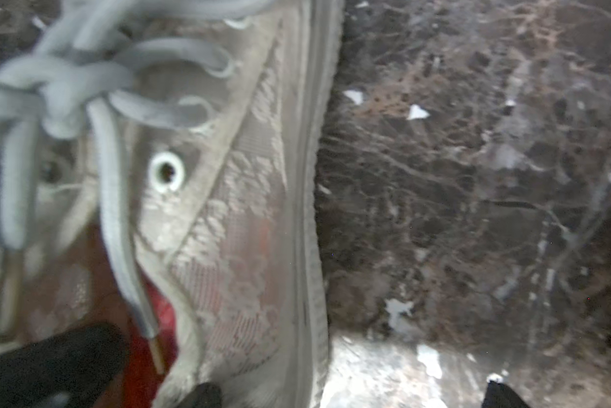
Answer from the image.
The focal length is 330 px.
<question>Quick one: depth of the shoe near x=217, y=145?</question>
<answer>Around 9.8 cm.</answer>
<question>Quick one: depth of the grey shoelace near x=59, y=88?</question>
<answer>Around 7.6 cm.</answer>
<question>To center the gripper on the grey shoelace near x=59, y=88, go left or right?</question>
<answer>Left, as far as I can tell.</answer>
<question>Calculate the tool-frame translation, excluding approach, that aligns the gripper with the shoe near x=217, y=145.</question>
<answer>Slide 4.0 cm to the left and 5.8 cm up.</answer>
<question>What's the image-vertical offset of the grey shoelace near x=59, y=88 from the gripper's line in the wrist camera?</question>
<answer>7.6 cm up in the tool frame.</answer>
